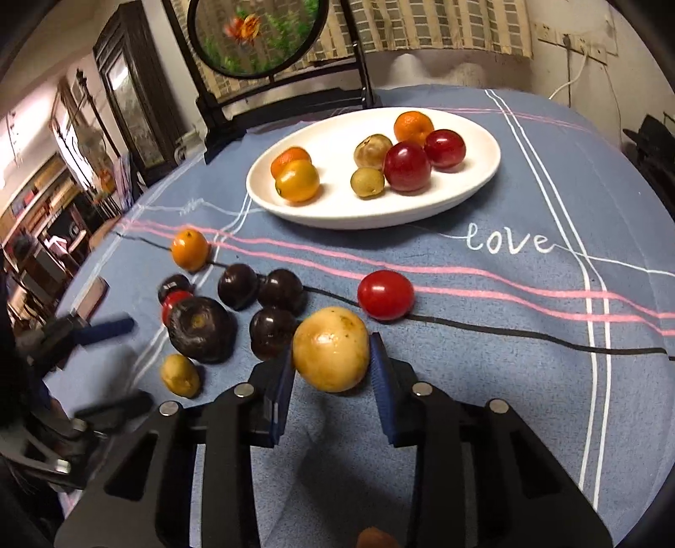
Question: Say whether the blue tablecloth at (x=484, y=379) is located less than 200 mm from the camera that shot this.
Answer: yes

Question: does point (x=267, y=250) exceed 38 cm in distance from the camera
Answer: no

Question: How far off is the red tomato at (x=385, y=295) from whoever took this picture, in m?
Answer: ~0.130 m

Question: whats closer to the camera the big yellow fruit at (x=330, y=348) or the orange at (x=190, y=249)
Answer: the big yellow fruit

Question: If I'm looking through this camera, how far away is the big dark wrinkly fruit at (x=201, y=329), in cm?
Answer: ~14.7 cm

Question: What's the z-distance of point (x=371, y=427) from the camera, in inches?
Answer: ~4.2 in

